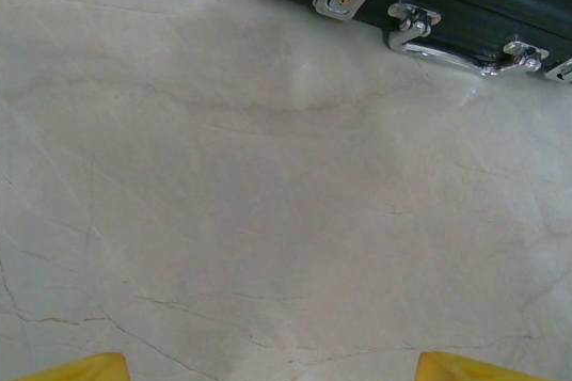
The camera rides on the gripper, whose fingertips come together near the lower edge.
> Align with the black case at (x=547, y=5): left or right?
right
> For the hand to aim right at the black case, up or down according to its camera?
up
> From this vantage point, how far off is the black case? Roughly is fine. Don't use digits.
two hundred forty-nine millimetres
